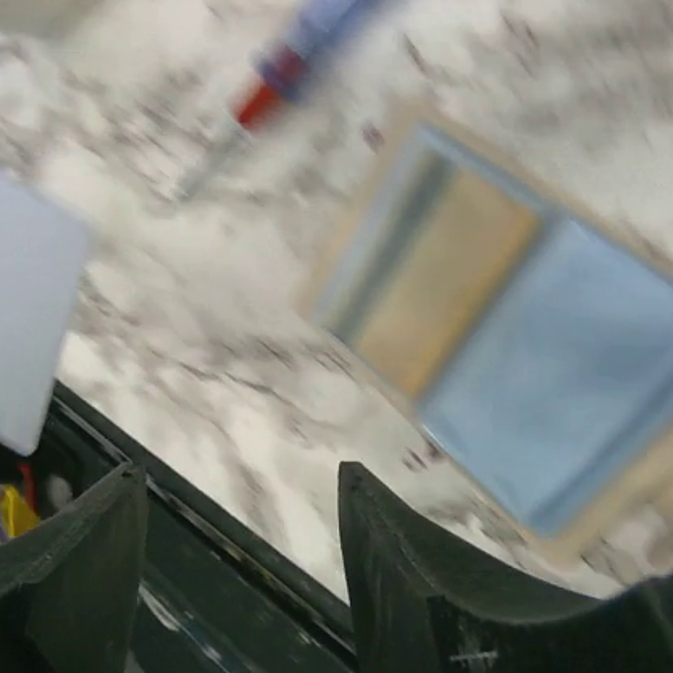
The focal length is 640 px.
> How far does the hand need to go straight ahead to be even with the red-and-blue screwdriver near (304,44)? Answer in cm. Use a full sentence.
Counting only the direction the gripper points, the red-and-blue screwdriver near (304,44) is ahead of the jaw tips by 20.2 centimeters.
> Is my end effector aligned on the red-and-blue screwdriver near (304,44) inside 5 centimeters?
Yes.
